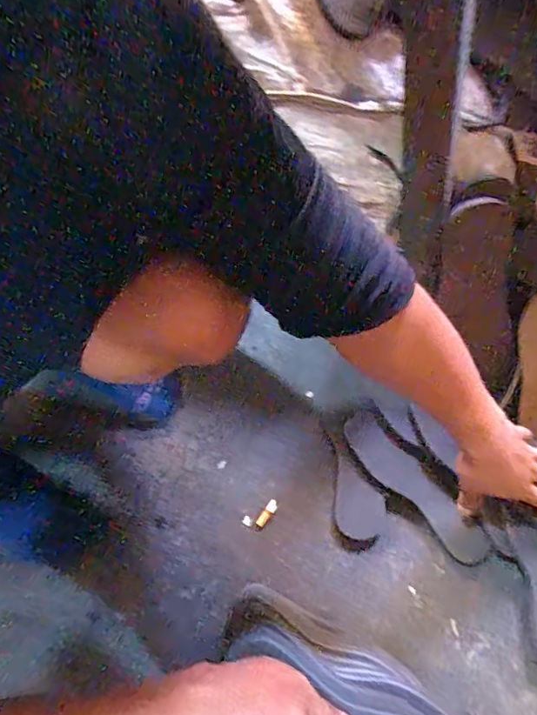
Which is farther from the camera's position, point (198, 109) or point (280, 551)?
point (280, 551)

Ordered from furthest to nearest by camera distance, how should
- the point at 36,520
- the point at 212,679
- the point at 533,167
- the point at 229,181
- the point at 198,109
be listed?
the point at 36,520, the point at 533,167, the point at 212,679, the point at 229,181, the point at 198,109

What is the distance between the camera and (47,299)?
383 mm

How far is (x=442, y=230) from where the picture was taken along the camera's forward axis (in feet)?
1.82

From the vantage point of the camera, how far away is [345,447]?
0.65 meters

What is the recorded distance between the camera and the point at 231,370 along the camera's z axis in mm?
682

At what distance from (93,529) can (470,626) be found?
490mm

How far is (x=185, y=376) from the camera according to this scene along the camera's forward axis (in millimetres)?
679

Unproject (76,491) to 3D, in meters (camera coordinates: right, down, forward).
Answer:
(-0.252, 0.177, 0.629)

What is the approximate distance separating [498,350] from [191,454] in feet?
1.44

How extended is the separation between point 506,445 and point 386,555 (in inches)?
8.83

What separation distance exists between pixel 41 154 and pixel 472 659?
68.7 centimetres

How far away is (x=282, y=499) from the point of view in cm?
65.1

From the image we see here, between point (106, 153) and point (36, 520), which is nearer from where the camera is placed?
point (106, 153)

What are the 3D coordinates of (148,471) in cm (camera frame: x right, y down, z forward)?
(-16.5, 15.6, 65.7)

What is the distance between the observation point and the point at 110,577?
1.998ft

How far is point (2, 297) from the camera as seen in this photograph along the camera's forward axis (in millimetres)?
376

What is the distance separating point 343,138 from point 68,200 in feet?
1.03

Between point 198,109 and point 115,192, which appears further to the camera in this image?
point 115,192

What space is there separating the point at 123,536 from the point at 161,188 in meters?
0.48

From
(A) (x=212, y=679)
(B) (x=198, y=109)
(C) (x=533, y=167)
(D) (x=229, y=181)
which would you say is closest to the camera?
(B) (x=198, y=109)

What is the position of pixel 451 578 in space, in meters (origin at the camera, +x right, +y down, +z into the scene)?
(0.232, 0.281, 0.605)

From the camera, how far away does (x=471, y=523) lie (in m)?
0.61
